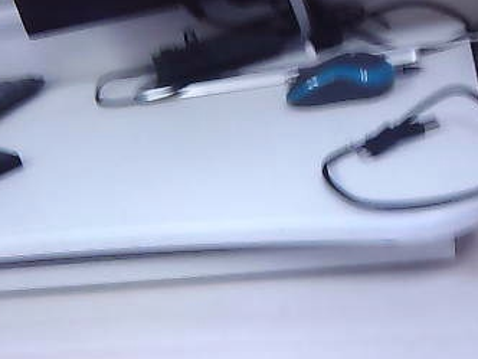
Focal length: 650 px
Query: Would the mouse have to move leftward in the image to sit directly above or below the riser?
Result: Yes
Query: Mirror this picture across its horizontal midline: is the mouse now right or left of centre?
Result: Right
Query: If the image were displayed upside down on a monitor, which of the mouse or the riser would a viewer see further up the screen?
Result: The riser
